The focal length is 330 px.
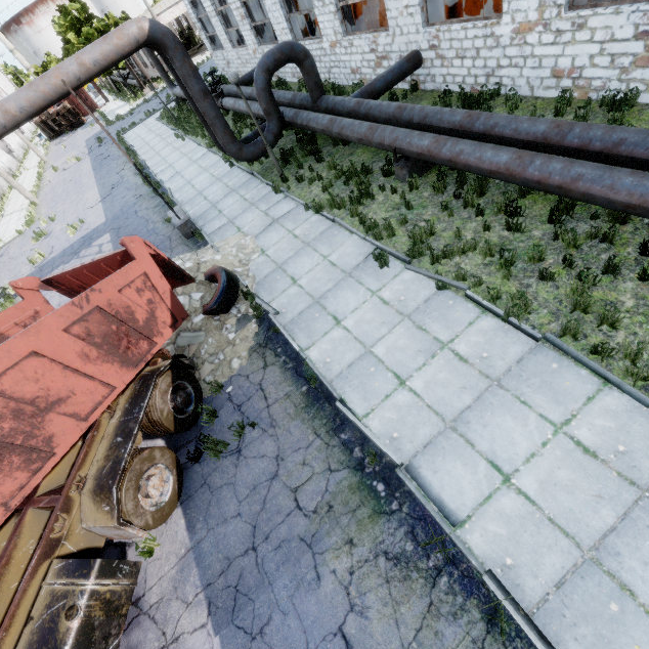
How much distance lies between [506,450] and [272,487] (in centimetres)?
364

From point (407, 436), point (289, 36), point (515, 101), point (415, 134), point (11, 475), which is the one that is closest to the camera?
point (11, 475)

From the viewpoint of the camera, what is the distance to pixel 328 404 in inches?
233

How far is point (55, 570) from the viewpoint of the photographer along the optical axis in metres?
4.32

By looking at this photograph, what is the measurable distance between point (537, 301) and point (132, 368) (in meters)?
6.91

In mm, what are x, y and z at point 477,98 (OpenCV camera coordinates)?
(4536, -6688, 9728)

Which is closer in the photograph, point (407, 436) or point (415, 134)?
point (407, 436)

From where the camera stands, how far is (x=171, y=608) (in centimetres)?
494

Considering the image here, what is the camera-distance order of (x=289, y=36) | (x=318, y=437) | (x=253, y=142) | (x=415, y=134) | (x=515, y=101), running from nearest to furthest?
1. (x=318, y=437)
2. (x=415, y=134)
3. (x=515, y=101)
4. (x=253, y=142)
5. (x=289, y=36)

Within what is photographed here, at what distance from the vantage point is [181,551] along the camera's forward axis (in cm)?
540

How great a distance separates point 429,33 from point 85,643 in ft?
52.5

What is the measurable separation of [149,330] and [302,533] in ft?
13.8

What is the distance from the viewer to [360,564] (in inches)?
173

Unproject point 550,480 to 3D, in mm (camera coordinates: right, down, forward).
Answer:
(2885, 1997, 4196)

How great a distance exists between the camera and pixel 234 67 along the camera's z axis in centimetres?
2431

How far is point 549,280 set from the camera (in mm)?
5810

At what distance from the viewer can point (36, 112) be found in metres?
8.48

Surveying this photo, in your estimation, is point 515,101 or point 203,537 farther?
point 515,101

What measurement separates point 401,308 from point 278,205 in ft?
21.2

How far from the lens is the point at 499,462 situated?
4.51m

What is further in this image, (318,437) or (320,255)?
(320,255)

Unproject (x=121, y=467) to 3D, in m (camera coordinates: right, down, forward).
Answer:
(-3.09, 2.17, 4.97)

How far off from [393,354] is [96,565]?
5.26 meters
